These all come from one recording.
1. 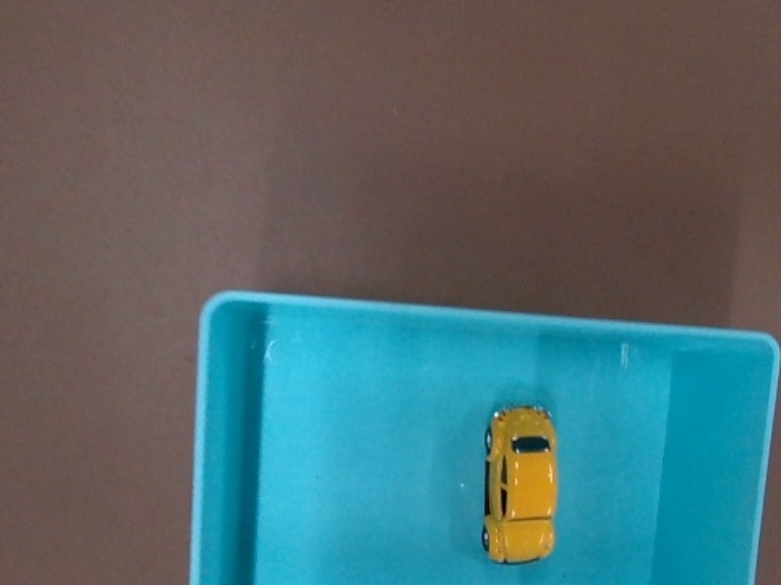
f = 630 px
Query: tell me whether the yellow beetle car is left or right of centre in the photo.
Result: right
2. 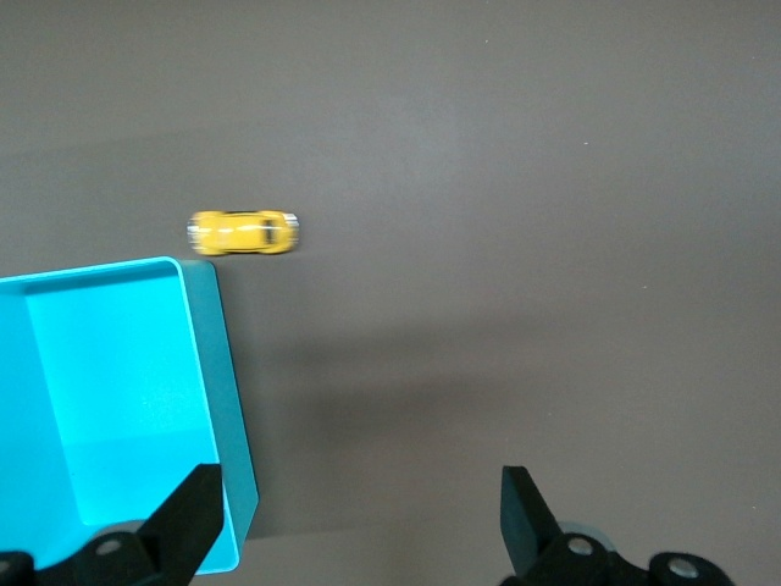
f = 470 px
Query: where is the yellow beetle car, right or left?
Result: left
